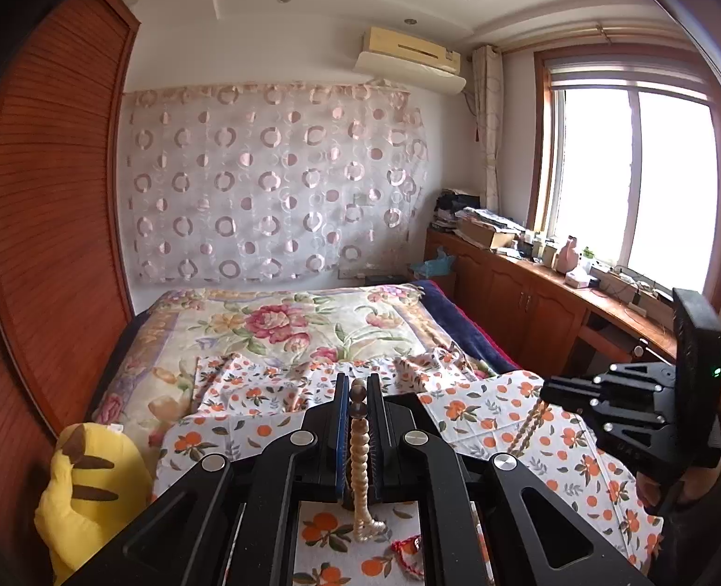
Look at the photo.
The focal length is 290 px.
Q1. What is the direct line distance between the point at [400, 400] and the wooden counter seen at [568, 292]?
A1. 1.29m

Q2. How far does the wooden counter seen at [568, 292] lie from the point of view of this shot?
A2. 1.17m

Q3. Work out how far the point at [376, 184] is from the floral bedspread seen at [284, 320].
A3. 1.36m

